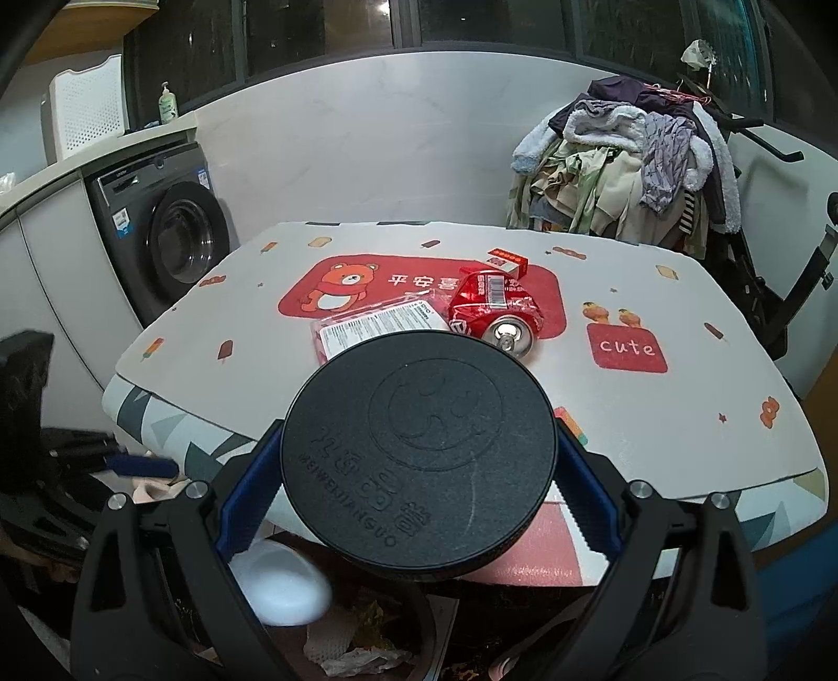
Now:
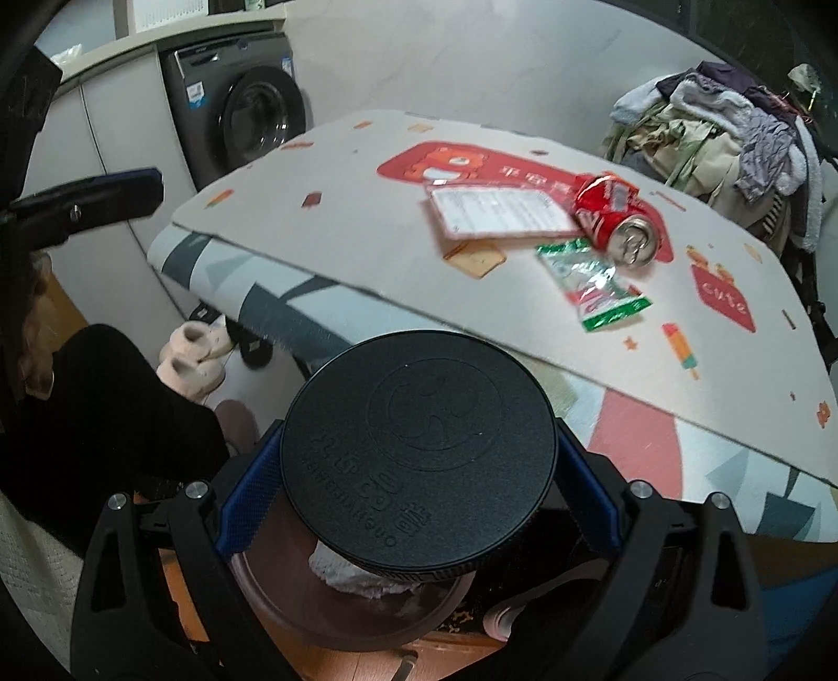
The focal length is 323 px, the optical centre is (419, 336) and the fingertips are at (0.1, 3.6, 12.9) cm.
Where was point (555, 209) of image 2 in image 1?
[434, 320]
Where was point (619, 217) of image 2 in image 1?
[486, 320]
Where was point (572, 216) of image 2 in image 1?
[448, 325]
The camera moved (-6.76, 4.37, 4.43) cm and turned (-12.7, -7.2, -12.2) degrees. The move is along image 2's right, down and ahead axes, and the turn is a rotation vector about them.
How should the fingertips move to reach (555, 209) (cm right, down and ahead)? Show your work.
In image 1: (434, 320)
Lens distortion: too large to triangulate
Depth ≈ 28.7 cm
Right of the camera ≈ 13.7 cm
Down from the camera ≈ -12.7 cm
From the fingertips = (right, down, depth) - fingertips = (13.7, -12.7, 28.7) - (0.1, 3.6, 12.9) = (13.6, -16.3, 15.8) cm
Would the fingertips close on that exact spot? no
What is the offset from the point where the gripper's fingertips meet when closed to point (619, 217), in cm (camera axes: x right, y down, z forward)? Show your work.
In image 1: (486, 320)
Lens distortion: too large to triangulate
Depth ≈ 22.0 cm
Right of the camera ≈ 16.8 cm
Down from the camera ≈ -10.0 cm
From the fingertips = (right, down, depth) - fingertips = (16.8, -10.0, 22.0) - (0.1, 3.6, 12.9) = (16.7, -13.6, 9.1) cm
Would the fingertips close on that exact spot? no
